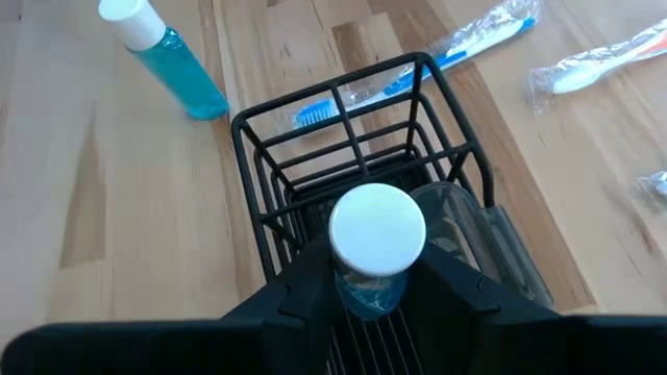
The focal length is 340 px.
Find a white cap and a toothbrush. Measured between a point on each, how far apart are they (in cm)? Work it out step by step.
White cap: at (376, 220), depth ~ 7.8 cm
Toothbrush: at (577, 77), depth ~ 20.3 cm
Difference across the image ~ 15.5 cm
Depth difference = 20.3 - 7.8 = 12.5 cm
Distance = sqrt(difference across the image**2 + depth difference**2) = sqrt(15.5**2 + 12.5**2) = 19.9 cm
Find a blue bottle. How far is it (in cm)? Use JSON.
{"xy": [153, 42], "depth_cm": 17.3}
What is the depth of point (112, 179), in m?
0.227
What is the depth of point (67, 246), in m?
0.215
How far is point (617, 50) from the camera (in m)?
0.211
